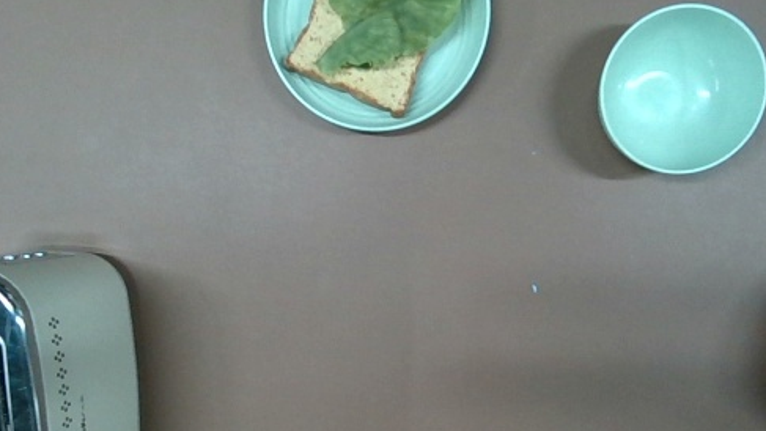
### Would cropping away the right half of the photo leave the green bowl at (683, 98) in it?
No

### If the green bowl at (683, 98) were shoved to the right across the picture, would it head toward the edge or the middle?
The edge

